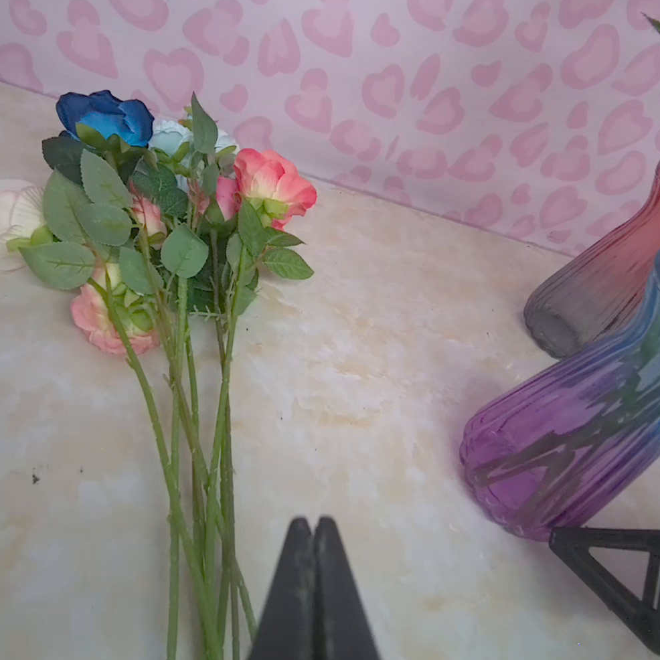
<question>Give me the width of the pink bloom near column 274, row 188, please. In centimetres, please.</question>
<answer>8.3cm</answer>
<question>Give me the depth of the pink bloom near column 274, row 188. In centimetres, please.</question>
<answer>43.2cm</answer>
<question>Can you tell how far the vase near column 555, row 447 is from the camera in centimetres?</question>
<answer>31.4cm</answer>
